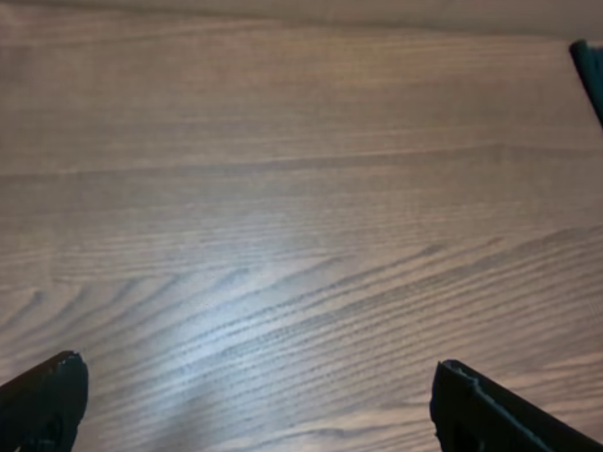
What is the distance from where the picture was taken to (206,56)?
1.254ft

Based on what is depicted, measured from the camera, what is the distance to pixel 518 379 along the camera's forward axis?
0.369 meters

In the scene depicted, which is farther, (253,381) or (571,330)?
(571,330)

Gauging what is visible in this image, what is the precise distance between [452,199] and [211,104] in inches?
9.71

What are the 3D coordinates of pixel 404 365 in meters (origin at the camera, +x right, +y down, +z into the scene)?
(0.081, 0.112, 0.338)

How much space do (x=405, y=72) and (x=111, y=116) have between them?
30.8 centimetres

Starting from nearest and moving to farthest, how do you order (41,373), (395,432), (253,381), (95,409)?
(41,373) → (95,409) → (253,381) → (395,432)

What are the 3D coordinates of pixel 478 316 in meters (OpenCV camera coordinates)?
(0.154, 0.079, 0.379)

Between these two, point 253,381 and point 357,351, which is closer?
point 253,381

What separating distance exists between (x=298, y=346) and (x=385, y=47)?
336 millimetres

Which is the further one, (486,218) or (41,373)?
(486,218)

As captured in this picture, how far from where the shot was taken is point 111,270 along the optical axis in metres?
0.288

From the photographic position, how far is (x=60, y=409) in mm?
79

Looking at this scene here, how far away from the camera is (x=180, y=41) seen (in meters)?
0.379

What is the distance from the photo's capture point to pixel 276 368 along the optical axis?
0.304 meters

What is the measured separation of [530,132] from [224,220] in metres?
0.371

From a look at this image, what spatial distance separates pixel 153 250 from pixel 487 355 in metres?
0.291

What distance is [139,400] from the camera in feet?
0.872

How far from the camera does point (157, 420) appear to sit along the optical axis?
26.5 centimetres

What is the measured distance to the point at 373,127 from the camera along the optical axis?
0.417 meters

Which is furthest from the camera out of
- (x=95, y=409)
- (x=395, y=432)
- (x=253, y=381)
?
(x=395, y=432)

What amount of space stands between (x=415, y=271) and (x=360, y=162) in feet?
0.364

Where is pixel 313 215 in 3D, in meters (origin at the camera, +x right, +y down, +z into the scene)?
(0.009, -0.009, 0.359)
